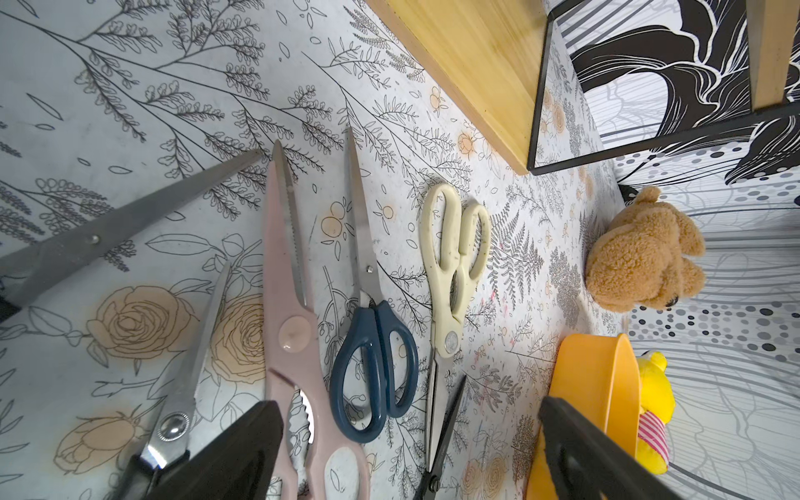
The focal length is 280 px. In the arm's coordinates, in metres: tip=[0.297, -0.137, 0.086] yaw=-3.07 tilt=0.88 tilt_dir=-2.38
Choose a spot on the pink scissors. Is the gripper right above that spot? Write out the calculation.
Pink scissors: at (290, 318)
Where the gripper would land: (314, 361)
Gap right in the picture ~ -0.013 m
Gap up in the picture ~ 0.022 m
Picture right, in the arm's axes = (cos(yaw), sin(yaw)) = (cos(-3.07), sin(-3.07)) = (-0.997, -0.072)
Picture up, in the arm's axes = (-sin(yaw), cos(yaw)) = (0.072, -0.997)
Move = gap right * picture right + gap up * picture up = -0.013 * (-0.997, -0.072) + 0.022 * (0.072, -0.997) = (0.015, -0.021) m
Goal = tip + move = (0.297, -0.137) + (0.015, -0.021) = (0.312, -0.158) m
Distance to move = sqrt(0.015**2 + (-0.021)**2) = 0.026 m
Lined up (within 0.02 m)? 0.026 >= 0.02, so no
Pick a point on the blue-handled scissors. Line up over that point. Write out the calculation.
Blue-handled scissors: at (376, 321)
Where the gripper would land: (314, 361)
Gap right in the picture ~ 0.038 m
Gap up in the picture ~ 0.014 m
Picture right, in the arm's axes = (cos(yaw), sin(yaw)) = (cos(-3.07), sin(-3.07)) = (-0.997, -0.072)
Picture up, in the arm's axes = (-sin(yaw), cos(yaw)) = (0.072, -0.997)
Move = gap right * picture right + gap up * picture up = 0.038 * (-0.997, -0.072) + 0.014 * (0.072, -0.997) = (-0.037, -0.017) m
Goal = tip + move = (0.297, -0.137) + (-0.037, -0.017) = (0.260, -0.154) m
Distance to move = sqrt((-0.037)**2 + (-0.017)**2) = 0.041 m
Already lined up (within 0.02 m)? 0.041 >= 0.02, so no
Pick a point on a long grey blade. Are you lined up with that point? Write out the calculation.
Long grey blade: at (281, 165)
Where the gripper would land: (314, 361)
Gap right in the picture ~ -0.018 m
Gap up in the picture ~ 0.091 m
Picture right, in the arm's axes = (cos(yaw), sin(yaw)) = (cos(-3.07), sin(-3.07)) = (-0.997, -0.072)
Picture up, in the arm's axes = (-sin(yaw), cos(yaw)) = (0.072, -0.997)
Move = gap right * picture right + gap up * picture up = -0.018 * (-0.997, -0.072) + 0.091 * (0.072, -0.997) = (0.024, -0.089) m
Goal = tip + move = (0.297, -0.137) + (0.024, -0.089) = (0.321, -0.226) m
Distance to move = sqrt(0.024**2 + (-0.089)**2) = 0.092 m
Lined up (within 0.02 m)? 0.092 >= 0.02, so no
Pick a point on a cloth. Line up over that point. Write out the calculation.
Cloth: at (143, 89)
Where the gripper would land: (314, 361)
Gap right in the picture ~ -0.068 m
Gap up in the picture ~ 0.110 m
Picture right, in the arm's axes = (cos(yaw), sin(yaw)) = (cos(-3.07), sin(-3.07)) = (-0.997, -0.072)
Picture up, in the arm's axes = (-sin(yaw), cos(yaw)) = (0.072, -0.997)
Move = gap right * picture right + gap up * picture up = -0.068 * (-0.997, -0.072) + 0.110 * (0.072, -0.997) = (0.076, -0.105) m
Goal = tip + move = (0.297, -0.137) + (0.076, -0.105) = (0.373, -0.242) m
Distance to move = sqrt(0.076**2 + (-0.105)**2) = 0.130 m
Already lined up (within 0.02 m)? 0.130 >= 0.02, so no
